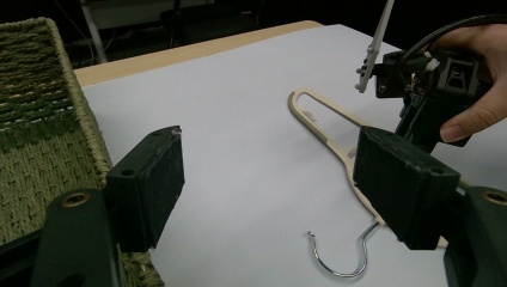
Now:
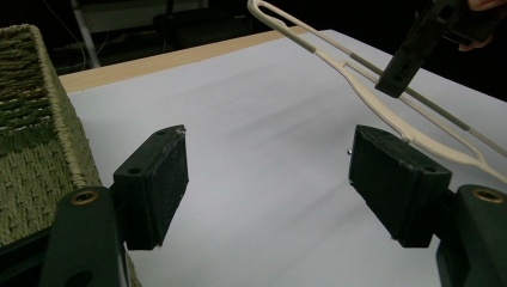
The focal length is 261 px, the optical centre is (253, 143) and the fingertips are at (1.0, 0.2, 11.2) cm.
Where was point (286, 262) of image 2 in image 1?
[295, 256]
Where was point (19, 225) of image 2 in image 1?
[38, 213]
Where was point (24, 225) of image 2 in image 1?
[43, 213]
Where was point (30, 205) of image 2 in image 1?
[48, 194]
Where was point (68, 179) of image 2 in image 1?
[86, 169]
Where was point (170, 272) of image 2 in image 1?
[185, 260]
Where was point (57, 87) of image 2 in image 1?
[75, 79]
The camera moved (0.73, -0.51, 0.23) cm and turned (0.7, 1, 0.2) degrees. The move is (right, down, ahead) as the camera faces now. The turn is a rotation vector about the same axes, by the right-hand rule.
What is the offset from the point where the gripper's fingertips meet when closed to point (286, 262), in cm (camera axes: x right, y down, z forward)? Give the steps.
Match in image 1: (295, 256)
Lens distortion: small
Corrected for the turn = (295, 256) rotated by (-0.7, -1, -0.2) degrees = (291, 259)
Shift in x = 291 - 286 = 5 px, too small to triangulate
Depth: about 23.2 cm
Right of the camera = (x - centre x) * depth / focal length = (286 - 253) * 23.2 / 261 = 2.9 cm
Down from the camera = (y - centre y) * depth / focal length = (262 - 143) * 23.2 / 261 = 10.6 cm
From the fingertips = (right, down, depth) - fingertips = (2.9, 10.6, 23.2) - (1.0, 0.2, 11.2) = (1.9, 10.4, 12.0) cm
Between the fingers? no
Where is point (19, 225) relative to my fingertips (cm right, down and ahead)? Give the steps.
Match in image 1: (38, 213)
Lens distortion: small
Corrected for the turn = (38, 213) rotated by (-0.7, -1, -0.2) degrees = (30, 218)
Shift in x = 30 - 19 = 11 px
Pixels from centre = 30 - 253 = -223 px
Depth = (focal length * move right - pixels from centre * move ahead) / shift = (261 * 0.73 - (-223) * 0.23) / 11 = (190.53 - (-51.29)) / 11 = 241.82 / 11 = 22.0 cm
Right of the camera: about -20.0 cm
Down from the camera: about 7.0 cm
From the fingertips = (right, down, depth) - fingertips = (-20.0, 7.0, 22.0) - (1.0, 0.2, 11.2) = (-21.0, 6.8, 10.8) cm
Between the fingers? no
